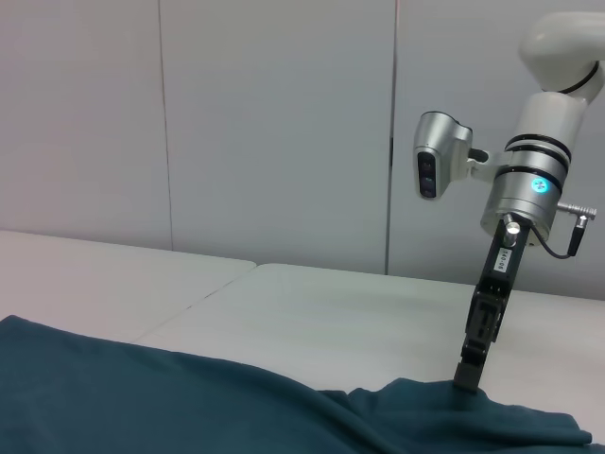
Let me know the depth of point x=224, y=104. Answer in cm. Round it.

Approx. 87 cm

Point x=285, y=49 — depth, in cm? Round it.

Approx. 82 cm

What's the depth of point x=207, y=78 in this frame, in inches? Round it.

Approx. 34 in

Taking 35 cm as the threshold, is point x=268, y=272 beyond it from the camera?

Yes

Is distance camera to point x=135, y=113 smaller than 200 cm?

Yes

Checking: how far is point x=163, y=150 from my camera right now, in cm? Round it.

Approx. 93 cm

